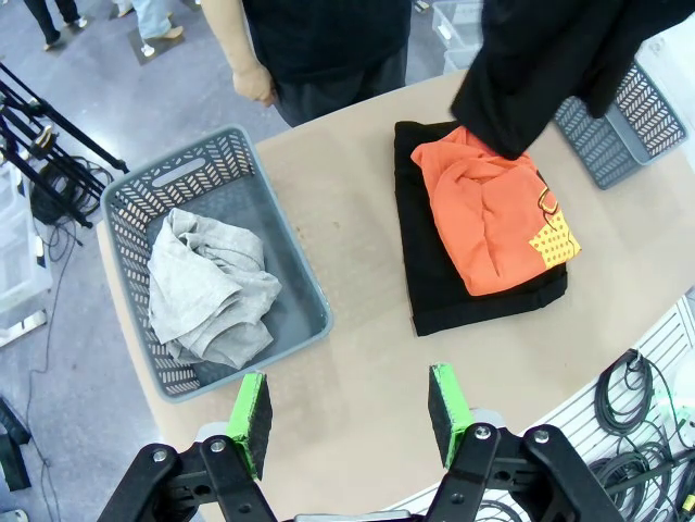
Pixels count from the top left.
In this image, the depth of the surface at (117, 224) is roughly 47.9 cm.
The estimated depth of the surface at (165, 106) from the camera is 166.8 cm.
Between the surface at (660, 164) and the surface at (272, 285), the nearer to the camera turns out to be the surface at (272, 285).
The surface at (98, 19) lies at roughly 188.3 cm from the camera.
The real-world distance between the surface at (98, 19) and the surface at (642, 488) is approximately 338.9 cm.
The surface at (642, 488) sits 57.1 cm from the camera.
